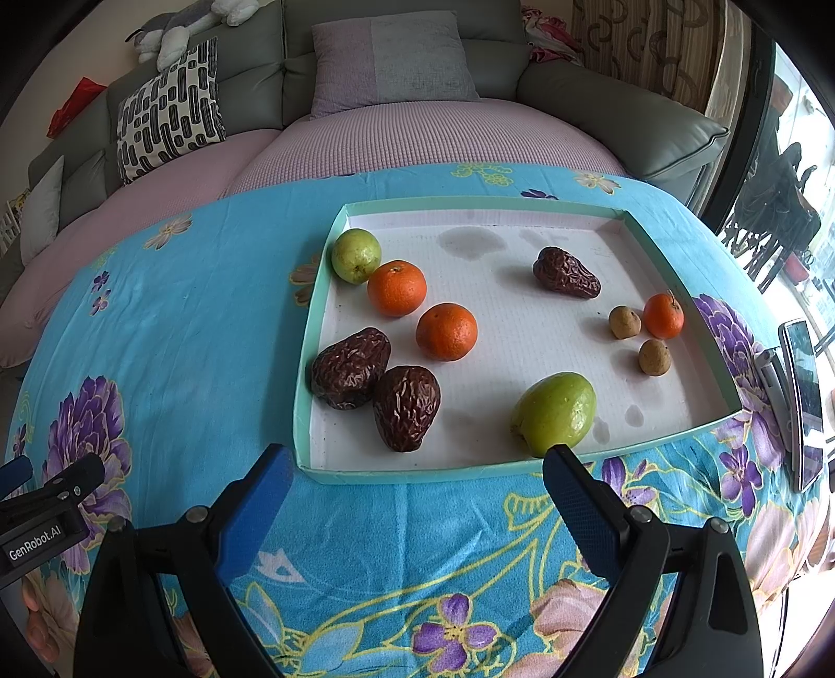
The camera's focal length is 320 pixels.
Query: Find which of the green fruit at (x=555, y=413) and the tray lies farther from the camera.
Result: tray
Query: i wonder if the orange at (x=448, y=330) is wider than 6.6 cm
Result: No.
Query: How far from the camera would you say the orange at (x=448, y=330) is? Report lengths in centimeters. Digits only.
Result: 17.8
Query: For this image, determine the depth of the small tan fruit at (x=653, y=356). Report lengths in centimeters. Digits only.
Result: 17.4
